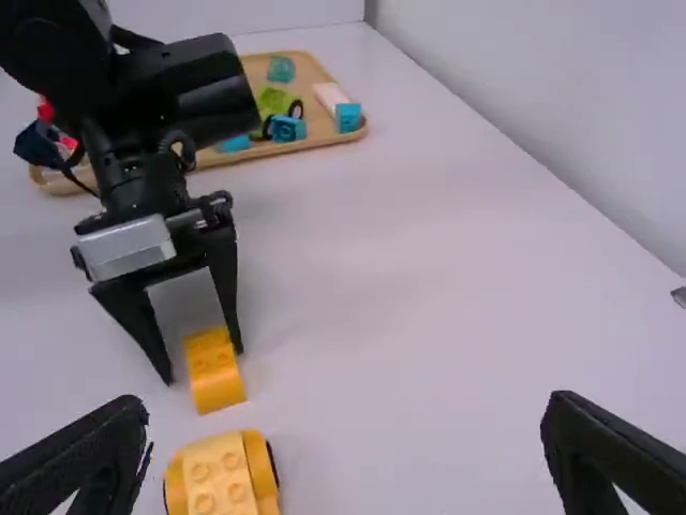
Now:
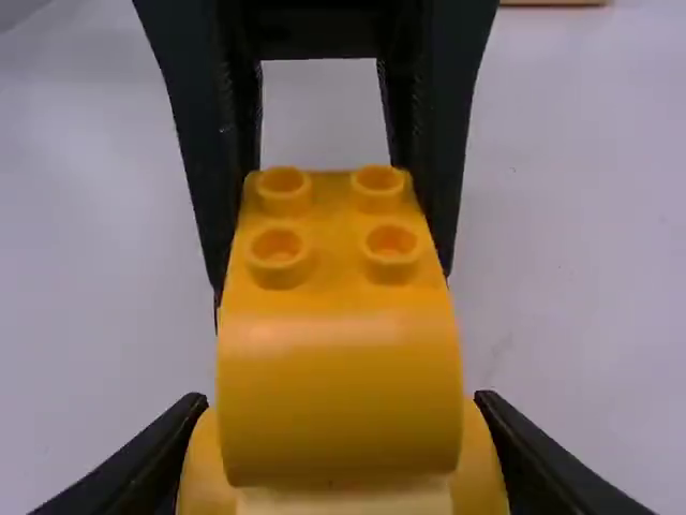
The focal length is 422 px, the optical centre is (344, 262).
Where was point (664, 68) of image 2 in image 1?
[392, 205]
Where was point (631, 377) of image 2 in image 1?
[352, 459]
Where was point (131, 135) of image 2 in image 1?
[38, 362]
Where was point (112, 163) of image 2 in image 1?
[32, 394]
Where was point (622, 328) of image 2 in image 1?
[350, 432]
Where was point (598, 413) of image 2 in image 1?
[337, 484]
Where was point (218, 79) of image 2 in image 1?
moved
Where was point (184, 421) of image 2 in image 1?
on the gripper
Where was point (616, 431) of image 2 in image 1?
[344, 491]
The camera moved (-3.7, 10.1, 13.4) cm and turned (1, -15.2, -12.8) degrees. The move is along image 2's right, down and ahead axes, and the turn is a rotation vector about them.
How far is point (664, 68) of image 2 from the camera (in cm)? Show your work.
In image 1: (392, 205)
Lens distortion: small
Corrected for the turn = (392, 205) rotated by (-1, 15.2, 12.8) degrees = (523, 235)
Disparity in y = 235 - 68 = 167 px
Pixels from centre = 235 - 262 = -27 px
Depth = (focal length × move down - pixels from centre × move ahead) / disparity = (422 × 10.1 - (-27) × 13.4) / 167 = (4262.2 - (-361.8)) / 167 = 4624 / 167 = 27.7 cm
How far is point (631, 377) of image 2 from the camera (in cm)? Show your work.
In image 1: (352, 459)
Lens distortion: small
Corrected for the turn = (352, 459) rotated by (-1, 15.2, 12.8) degrees = (419, 483)
Disparity in x = 419 - 631 = -212 px
Pixels from centre = 419 - 344 = 75 px
Depth = (focal length × move right - pixels from centre × move ahead) / disparity = (422 × (-3.7) - 75 × 13.4) / (-212) = (-1561.4 - 1005) / (-212) = -2566.4 / (-212) = 12.1 cm
